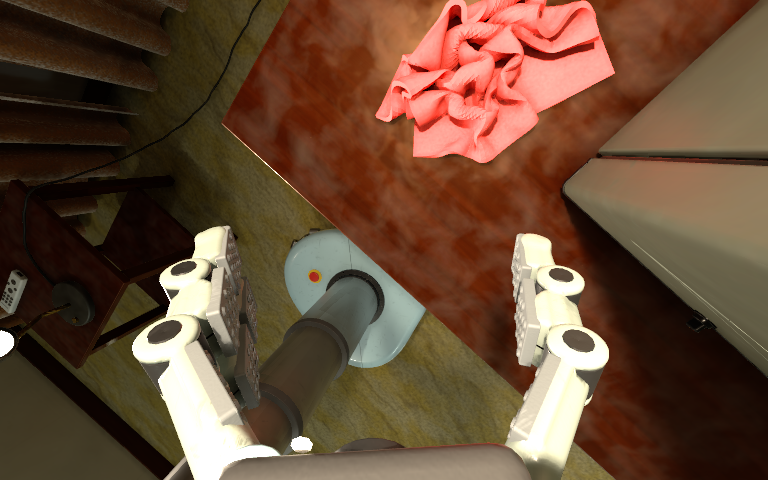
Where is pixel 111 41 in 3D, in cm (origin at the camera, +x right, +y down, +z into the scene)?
(-93.6, -68.2, 112.3)

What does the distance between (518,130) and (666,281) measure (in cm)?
21.9

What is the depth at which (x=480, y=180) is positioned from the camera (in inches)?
15.74

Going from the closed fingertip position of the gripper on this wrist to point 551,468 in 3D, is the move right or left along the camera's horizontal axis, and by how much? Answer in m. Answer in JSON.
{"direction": "right", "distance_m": 0.037}

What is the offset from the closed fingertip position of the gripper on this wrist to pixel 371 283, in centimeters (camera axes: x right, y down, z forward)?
(-3.7, 12.6, 86.7)

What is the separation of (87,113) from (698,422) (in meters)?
1.853

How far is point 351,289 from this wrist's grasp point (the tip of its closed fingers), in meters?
0.800

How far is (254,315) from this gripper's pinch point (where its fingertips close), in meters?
0.059

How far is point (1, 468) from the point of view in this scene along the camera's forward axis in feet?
4.915

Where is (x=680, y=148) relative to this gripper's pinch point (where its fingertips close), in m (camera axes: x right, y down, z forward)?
(0.199, -0.070, 0.072)

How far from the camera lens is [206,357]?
0.249ft

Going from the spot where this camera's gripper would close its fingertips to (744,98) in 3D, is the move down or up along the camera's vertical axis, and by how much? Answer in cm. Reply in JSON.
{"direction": "up", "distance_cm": 9.5}

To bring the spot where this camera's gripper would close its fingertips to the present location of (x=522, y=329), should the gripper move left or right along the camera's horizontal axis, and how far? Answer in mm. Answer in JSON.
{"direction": "right", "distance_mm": 46}

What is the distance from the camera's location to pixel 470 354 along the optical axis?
50.79 inches

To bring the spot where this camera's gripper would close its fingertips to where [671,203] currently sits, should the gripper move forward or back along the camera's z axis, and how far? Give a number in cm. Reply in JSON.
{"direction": "forward", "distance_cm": 3.8}

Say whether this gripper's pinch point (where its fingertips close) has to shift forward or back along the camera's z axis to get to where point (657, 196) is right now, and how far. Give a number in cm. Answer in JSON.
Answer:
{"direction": "forward", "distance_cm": 5.4}

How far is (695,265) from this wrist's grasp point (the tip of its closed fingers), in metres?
0.188

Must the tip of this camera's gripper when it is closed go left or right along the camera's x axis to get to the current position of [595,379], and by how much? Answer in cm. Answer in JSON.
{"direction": "right", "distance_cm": 5.8}

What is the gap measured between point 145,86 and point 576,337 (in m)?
1.580

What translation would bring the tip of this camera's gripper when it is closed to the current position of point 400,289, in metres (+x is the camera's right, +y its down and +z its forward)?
(0.053, 0.143, 0.859)
